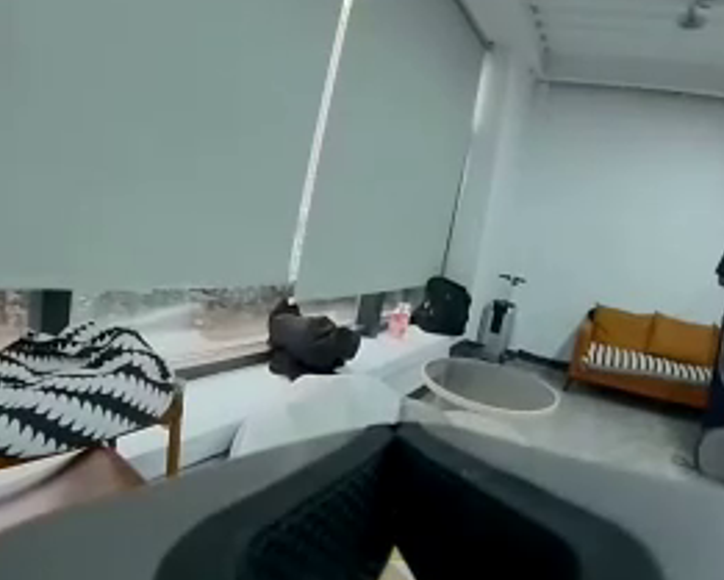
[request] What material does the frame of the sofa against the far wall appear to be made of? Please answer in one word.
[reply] Wood
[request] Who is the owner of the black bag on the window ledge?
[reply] The photo cannot show that.
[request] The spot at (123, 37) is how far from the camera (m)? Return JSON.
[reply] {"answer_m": 0.83}
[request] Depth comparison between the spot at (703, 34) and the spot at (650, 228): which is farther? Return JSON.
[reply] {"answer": "spot at (650, 228)"}
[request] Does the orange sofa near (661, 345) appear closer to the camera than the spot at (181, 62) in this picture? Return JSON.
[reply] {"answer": false}
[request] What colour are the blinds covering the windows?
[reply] Greyish green
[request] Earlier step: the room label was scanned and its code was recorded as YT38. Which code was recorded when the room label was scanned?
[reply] YT38
